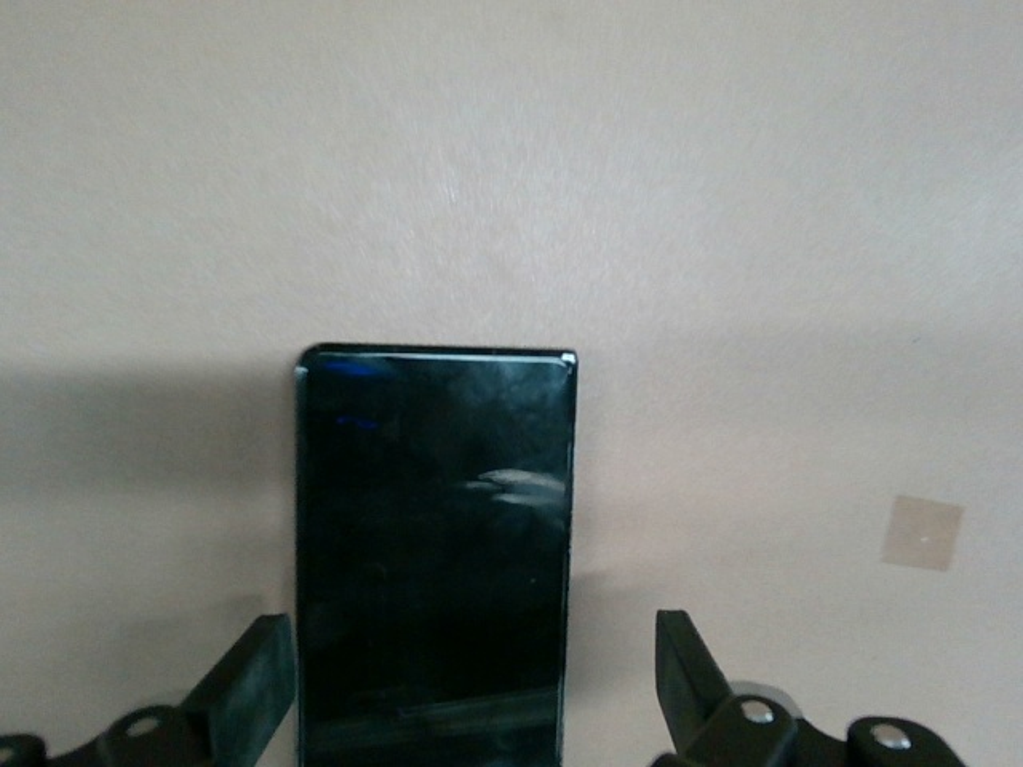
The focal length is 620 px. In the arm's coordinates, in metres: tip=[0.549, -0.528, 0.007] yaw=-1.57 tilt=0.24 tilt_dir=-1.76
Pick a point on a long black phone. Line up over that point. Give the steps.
Long black phone: at (435, 552)
Where the gripper would land: (477, 624)
Error right in the image ~ -0.010 m
Error up in the image ~ 0.022 m
Image right, in the arm's axes = (cos(yaw), sin(yaw)) = (cos(-1.57), sin(-1.57)) = (0.001, -1.000)
Image up, in the arm's axes = (-sin(yaw), cos(yaw)) = (1.000, 0.001)
Move = error right * image right + error up * image up = -0.010 * (0.001, -1.000) + 0.022 * (1.000, 0.001) = (0.022, 0.010) m
Target = tip + move = (0.549, -0.528) + (0.022, 0.010) = (0.571, -0.518) m
Distance to move = sqrt(0.022**2 + 0.010**2) = 0.024 m
Lined up before moving (within 0.02 m)? 0.024 >= 0.02, so no
